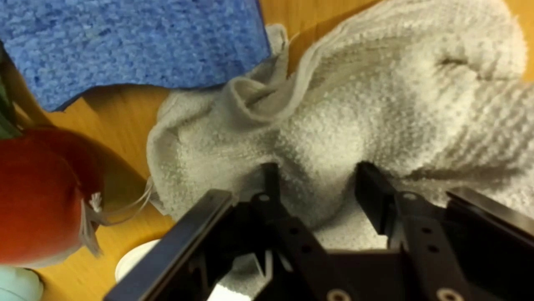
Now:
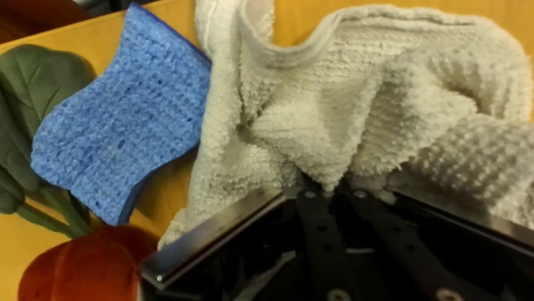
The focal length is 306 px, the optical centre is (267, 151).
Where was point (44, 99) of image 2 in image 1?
out of view
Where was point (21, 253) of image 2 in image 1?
out of view
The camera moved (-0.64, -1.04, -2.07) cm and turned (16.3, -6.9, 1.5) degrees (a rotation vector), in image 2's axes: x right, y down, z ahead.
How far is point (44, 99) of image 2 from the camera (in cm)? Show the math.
Match in image 1: out of view, so can't triangulate
Estimated depth ≈ 16.6 cm
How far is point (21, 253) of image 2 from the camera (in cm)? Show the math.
Match in image 1: out of view, so can't triangulate
Estimated depth ≈ 24.1 cm
